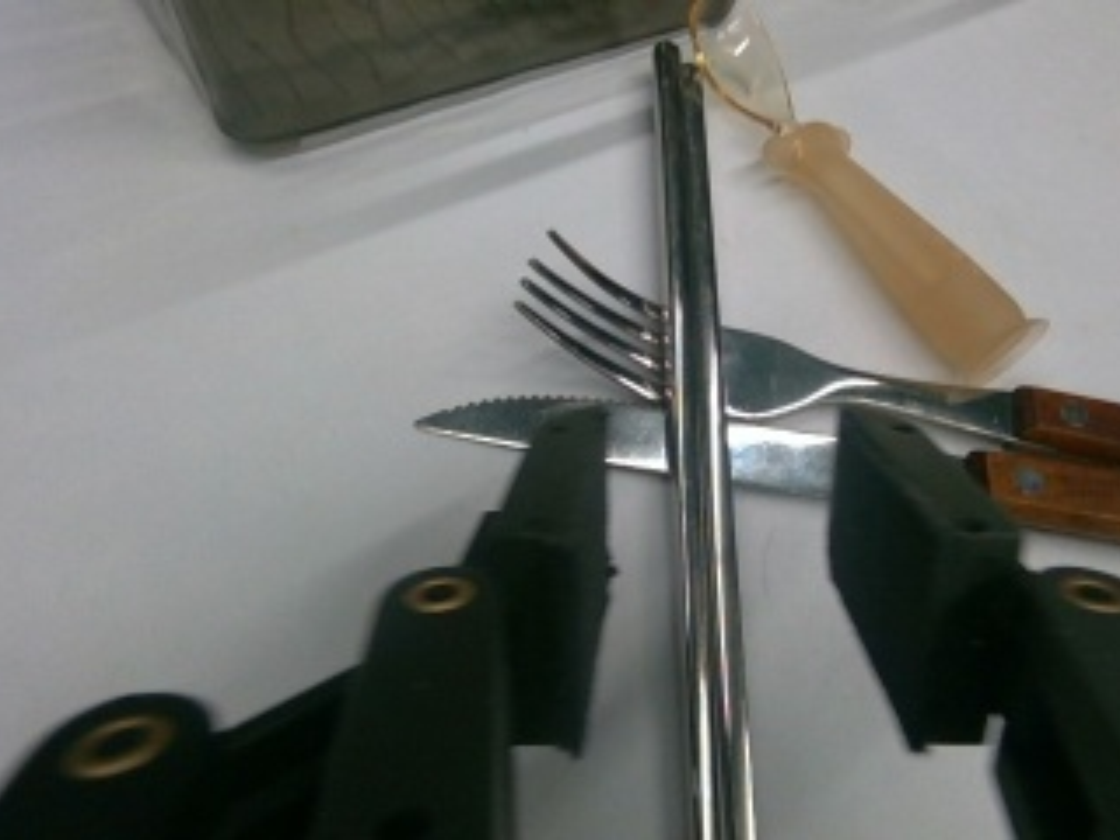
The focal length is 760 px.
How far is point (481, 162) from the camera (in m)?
0.187
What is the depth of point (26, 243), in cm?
15.8
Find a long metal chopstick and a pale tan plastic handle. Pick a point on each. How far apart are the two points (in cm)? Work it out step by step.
Long metal chopstick: pixel (719, 743), depth: about 12.2 cm
Pale tan plastic handle: pixel (967, 316), depth: about 16.1 cm
Gap across the image: about 9.3 cm
Depth gap = 16.1 - 12.2 = 3.9 cm
Total distance = sqrt(gap across the image^2 + depth gap^2) = sqrt(9.3^2 + 3.9^2) = 10.1 cm
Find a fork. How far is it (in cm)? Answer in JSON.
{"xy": [782, 376], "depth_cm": 16.0}
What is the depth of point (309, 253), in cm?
16.6
